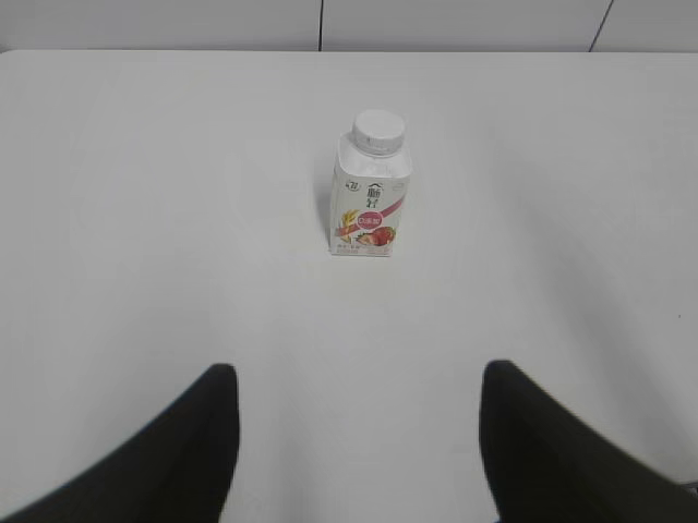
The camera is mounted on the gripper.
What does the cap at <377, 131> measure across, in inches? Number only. 1.5
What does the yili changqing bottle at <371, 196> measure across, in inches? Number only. 2.3
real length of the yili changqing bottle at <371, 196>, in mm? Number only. 124
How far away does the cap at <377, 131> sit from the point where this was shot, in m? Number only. 0.394
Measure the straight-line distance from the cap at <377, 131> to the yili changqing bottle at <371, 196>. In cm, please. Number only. 5.0
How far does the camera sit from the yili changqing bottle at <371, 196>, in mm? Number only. 414
